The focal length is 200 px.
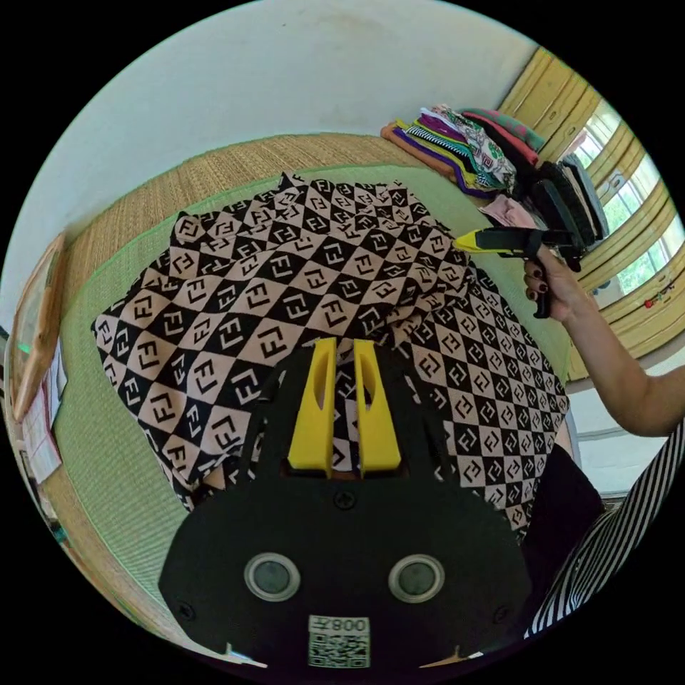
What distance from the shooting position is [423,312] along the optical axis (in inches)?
9.22

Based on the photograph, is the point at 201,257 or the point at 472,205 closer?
the point at 201,257

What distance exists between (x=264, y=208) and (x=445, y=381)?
33.0 centimetres

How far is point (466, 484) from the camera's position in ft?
0.58

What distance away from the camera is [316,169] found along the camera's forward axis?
31.2cm

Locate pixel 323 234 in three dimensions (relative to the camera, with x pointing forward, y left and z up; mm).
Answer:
(247, 32, 155)

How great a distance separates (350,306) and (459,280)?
179 millimetres

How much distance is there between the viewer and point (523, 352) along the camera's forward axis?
0.887ft

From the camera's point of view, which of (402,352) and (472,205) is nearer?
(402,352)

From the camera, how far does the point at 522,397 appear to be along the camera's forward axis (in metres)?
0.24

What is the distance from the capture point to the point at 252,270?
0.19 metres

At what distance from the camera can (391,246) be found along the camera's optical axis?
0.25m

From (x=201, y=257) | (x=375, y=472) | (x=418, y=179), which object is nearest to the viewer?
(x=375, y=472)

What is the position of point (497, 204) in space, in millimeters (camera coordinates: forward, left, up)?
(445, -499, 475)

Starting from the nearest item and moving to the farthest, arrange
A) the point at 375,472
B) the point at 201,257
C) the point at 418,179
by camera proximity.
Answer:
1. the point at 375,472
2. the point at 201,257
3. the point at 418,179

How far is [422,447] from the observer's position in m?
0.07

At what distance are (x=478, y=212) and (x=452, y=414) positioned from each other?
0.59 metres

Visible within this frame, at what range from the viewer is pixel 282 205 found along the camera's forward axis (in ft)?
0.78

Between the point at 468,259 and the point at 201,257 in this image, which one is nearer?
the point at 201,257

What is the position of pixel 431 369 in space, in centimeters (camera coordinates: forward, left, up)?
(21.9, -9.7, -2.4)

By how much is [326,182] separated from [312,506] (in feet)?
1.23

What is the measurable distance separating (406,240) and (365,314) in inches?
5.62
